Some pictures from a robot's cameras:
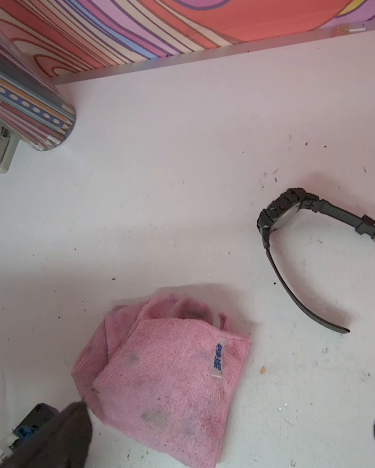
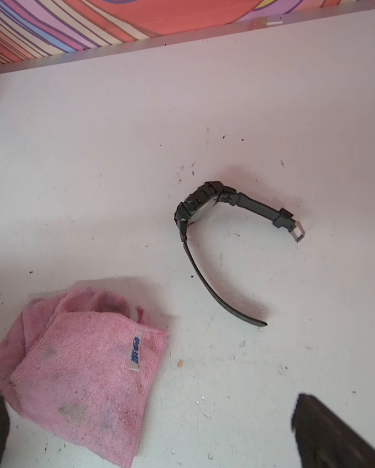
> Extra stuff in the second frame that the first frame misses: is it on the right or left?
right
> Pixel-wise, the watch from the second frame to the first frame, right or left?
right
